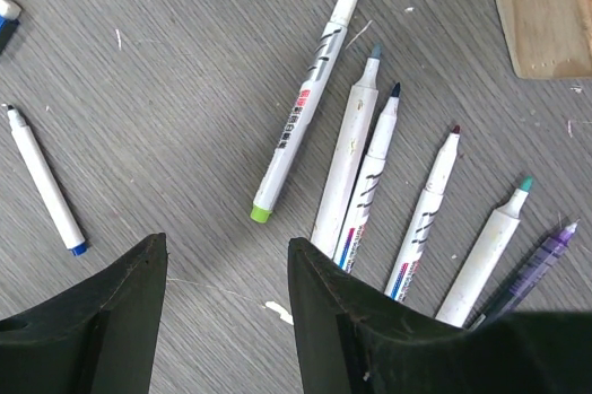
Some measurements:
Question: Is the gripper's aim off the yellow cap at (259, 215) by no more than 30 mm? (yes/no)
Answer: no

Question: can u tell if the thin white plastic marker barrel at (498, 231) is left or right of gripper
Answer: right

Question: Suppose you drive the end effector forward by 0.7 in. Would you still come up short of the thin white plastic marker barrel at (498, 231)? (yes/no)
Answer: yes

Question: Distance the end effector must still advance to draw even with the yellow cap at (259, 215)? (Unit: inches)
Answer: ~2.0 in

